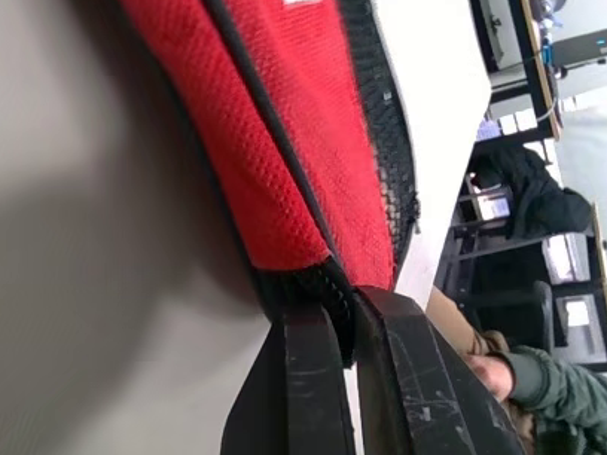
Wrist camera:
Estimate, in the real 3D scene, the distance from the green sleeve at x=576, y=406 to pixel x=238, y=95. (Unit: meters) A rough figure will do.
0.96m
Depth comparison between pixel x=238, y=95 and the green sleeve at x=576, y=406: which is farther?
the green sleeve at x=576, y=406
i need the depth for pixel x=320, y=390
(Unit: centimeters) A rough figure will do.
7cm
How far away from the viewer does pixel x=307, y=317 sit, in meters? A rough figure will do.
0.08m
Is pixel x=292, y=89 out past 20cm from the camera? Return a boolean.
false
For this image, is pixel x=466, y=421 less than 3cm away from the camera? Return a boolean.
false
